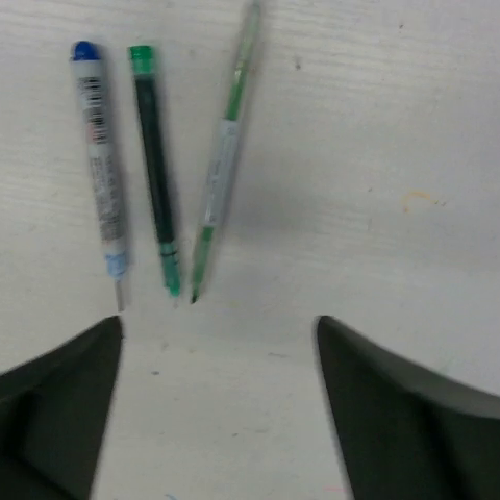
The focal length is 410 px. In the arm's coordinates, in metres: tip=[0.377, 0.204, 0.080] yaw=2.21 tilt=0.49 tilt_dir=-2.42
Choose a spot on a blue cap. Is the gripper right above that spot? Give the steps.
Blue cap: pixel (84, 51)
Going straight down, the gripper lands at: (224, 248)
Offset right in the image ≈ -0.055 m
Offset up in the image ≈ 0.088 m
Image right, in the arm's axes = (cos(yaw), sin(yaw)) = (cos(2.21), sin(2.21)) = (-0.597, 0.803)
Image up, in the arm's axes = (-sin(yaw), cos(yaw)) = (-0.803, -0.597)
Move = offset right × image right + offset up × image up = -0.055 × (-0.597, 0.803) + 0.088 × (-0.803, -0.597) = (-0.038, -0.097) m
Target = tip + move = (0.377, 0.204) + (-0.038, -0.097) = (0.339, 0.107) m
Distance to move = √((-0.038)² + (-0.097)²) = 0.104 m
Lined up (within 0.02 m)? 0.104 ≥ 0.02, so no
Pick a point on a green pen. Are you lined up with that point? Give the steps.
Green pen: pixel (221, 169)
Going straight down, the gripper lands at: (224, 248)
Offset right in the image ≈ -0.002 m
Offset up in the image ≈ 0.040 m
Image right, in the arm's axes = (cos(yaw), sin(yaw)) = (cos(2.21), sin(2.21)) = (-0.597, 0.803)
Image up, in the arm's axes = (-sin(yaw), cos(yaw)) = (-0.803, -0.597)
Move = offset right × image right + offset up × image up = -0.002 × (-0.597, 0.803) + 0.040 × (-0.803, -0.597) = (-0.031, -0.025) m
Target = tip + move = (0.377, 0.204) + (-0.031, -0.025) = (0.346, 0.179) m
Distance to move = √((-0.031)² + (-0.025)²) = 0.040 m
Lined up (within 0.02 m)? 0.040 ≥ 0.02, so no
